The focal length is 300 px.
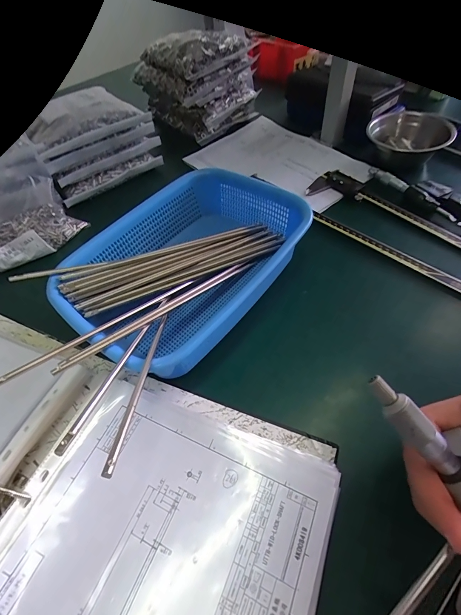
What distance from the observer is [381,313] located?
0.480 meters

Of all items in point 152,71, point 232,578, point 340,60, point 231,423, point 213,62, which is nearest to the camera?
point 232,578

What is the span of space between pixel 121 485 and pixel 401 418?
223mm

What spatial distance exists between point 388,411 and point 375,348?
1.293 ft

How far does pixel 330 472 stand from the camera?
0.242m

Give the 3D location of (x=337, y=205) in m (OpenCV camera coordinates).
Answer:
(0.165, -0.157, 0.471)

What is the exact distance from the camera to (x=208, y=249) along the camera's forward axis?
39.8cm

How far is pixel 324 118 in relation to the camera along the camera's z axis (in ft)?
1.644

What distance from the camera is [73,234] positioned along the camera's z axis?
0.487 m

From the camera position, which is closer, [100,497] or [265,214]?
[100,497]

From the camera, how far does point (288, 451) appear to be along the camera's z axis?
0.836 ft

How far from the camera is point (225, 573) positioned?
0.706 feet

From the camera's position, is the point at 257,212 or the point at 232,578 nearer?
the point at 232,578

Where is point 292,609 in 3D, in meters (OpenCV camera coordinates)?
(0.041, 0.199, 0.200)

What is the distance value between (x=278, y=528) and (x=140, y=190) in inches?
22.83

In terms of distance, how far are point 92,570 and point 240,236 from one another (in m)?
0.369

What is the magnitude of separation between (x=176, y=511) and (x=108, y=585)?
0.063 m

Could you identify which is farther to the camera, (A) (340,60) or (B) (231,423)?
(A) (340,60)

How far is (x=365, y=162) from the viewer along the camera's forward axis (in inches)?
19.60

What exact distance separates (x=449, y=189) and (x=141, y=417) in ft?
1.645

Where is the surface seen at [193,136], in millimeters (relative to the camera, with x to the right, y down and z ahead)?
(-71, -331, 589)

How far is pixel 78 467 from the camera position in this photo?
264 mm

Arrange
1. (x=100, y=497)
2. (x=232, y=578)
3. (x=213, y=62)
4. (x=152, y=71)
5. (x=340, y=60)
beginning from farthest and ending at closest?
(x=152, y=71) > (x=213, y=62) > (x=340, y=60) > (x=100, y=497) > (x=232, y=578)
